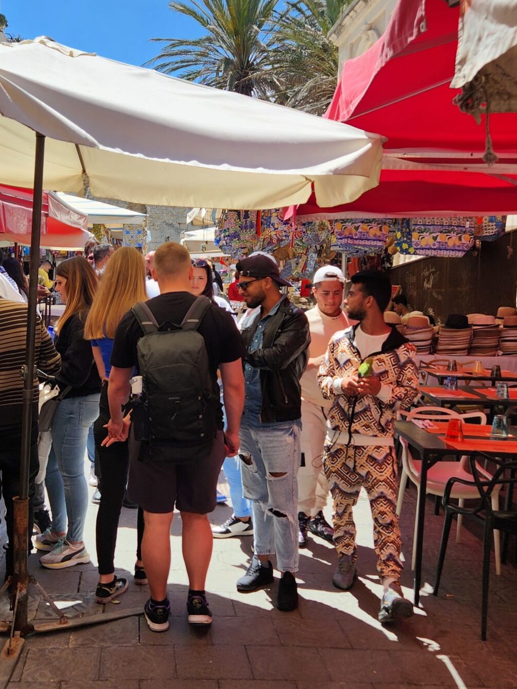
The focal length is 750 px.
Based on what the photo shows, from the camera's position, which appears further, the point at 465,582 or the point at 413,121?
the point at 465,582

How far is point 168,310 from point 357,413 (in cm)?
147

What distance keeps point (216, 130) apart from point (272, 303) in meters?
1.86

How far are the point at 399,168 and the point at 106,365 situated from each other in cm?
226

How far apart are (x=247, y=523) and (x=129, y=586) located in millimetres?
1567

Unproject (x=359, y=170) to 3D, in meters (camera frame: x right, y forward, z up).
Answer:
(0.40, 3.12, 0.71)

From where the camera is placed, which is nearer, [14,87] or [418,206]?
[14,87]

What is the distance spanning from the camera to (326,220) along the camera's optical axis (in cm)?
799

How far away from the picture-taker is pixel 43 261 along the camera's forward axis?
2425 centimetres

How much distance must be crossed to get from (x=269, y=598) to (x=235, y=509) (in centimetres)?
138

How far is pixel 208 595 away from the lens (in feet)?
15.4

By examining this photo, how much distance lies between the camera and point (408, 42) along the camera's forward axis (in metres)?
2.87

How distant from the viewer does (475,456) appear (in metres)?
5.93

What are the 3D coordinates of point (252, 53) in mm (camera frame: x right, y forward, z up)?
(-236, 24071, 9321)

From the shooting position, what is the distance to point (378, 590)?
4943mm

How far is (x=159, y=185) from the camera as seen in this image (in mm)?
5096

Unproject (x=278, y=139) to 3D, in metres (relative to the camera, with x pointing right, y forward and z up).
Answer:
(0.07, 3.07, 0.83)

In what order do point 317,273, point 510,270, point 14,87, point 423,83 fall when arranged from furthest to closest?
point 510,270
point 317,273
point 423,83
point 14,87

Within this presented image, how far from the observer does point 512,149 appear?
455 centimetres

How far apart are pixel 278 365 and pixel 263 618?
58.7 inches

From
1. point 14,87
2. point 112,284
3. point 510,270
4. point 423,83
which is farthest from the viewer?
point 510,270

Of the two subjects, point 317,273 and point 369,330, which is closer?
point 369,330

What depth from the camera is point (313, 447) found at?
19.5 feet
